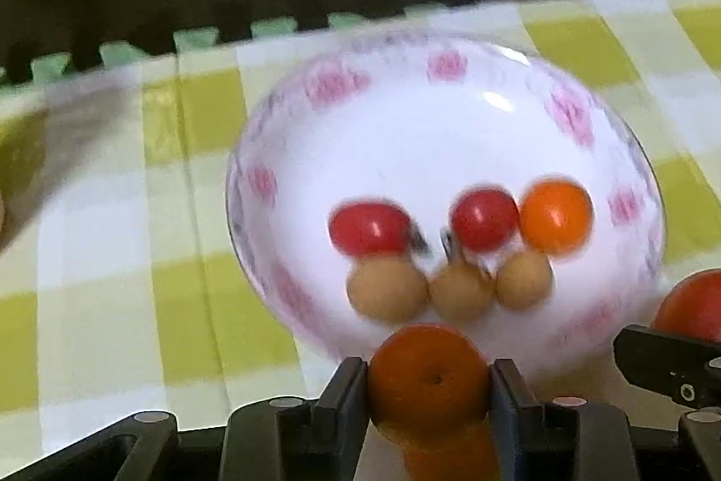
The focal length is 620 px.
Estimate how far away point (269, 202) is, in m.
0.249
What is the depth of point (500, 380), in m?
0.138
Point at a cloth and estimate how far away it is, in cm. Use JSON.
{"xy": [115, 306], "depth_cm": 23.3}
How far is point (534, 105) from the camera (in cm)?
29.7
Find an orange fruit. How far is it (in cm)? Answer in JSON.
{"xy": [553, 212], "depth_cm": 24.6}
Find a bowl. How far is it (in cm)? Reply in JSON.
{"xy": [405, 118], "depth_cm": 29.3}
